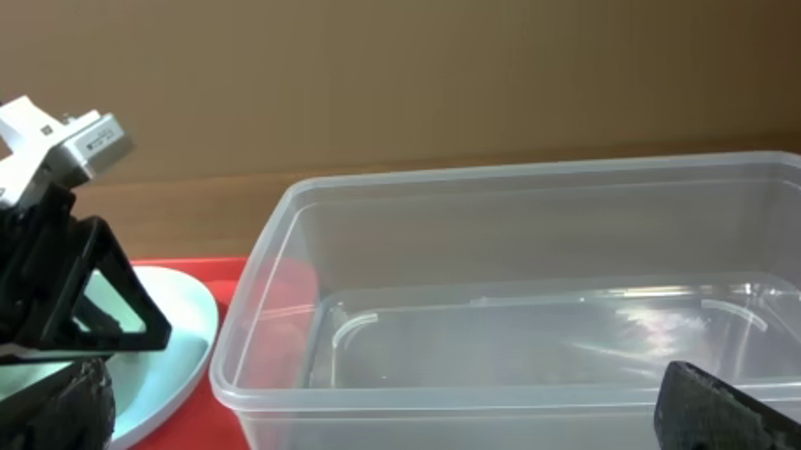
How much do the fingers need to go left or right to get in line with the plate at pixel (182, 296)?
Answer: It comes to 0.144m left.
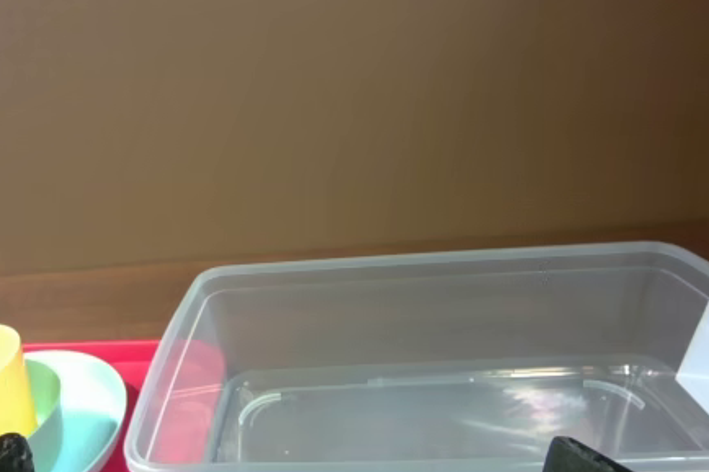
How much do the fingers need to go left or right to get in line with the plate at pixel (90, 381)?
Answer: It comes to 0.150m left.
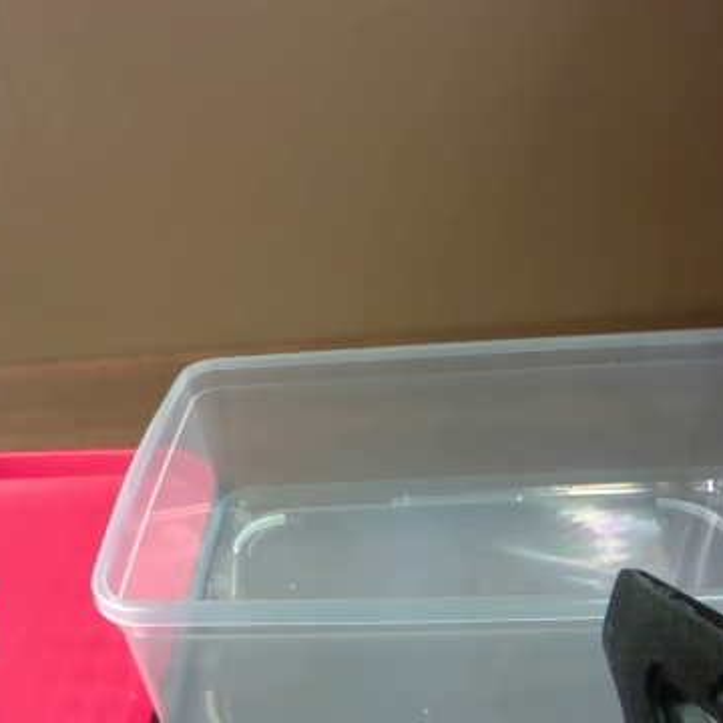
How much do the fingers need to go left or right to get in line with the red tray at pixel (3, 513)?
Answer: It comes to 0.190m left.
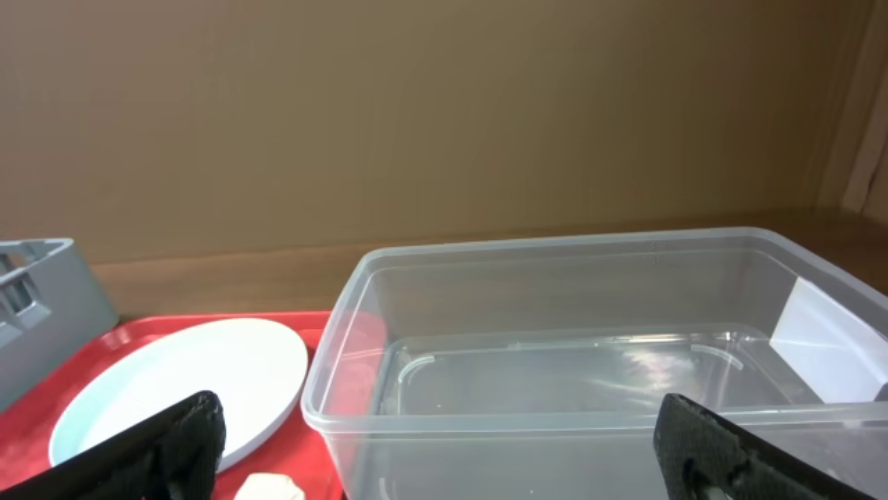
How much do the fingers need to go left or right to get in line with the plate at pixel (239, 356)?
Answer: It comes to 0.181m left.
